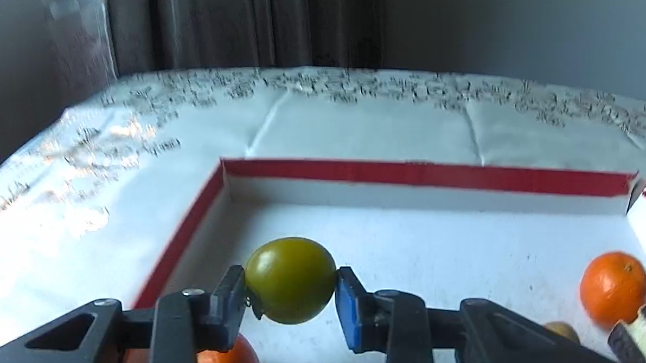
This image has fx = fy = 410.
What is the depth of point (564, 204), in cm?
24.0
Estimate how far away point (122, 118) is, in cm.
43.4
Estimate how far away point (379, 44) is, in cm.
120.0
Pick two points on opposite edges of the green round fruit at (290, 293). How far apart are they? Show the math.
Real size ~ 3.0 cm
Endpoints: (290, 237), (290, 324)
Apparent size = 324 - 237 = 87 px
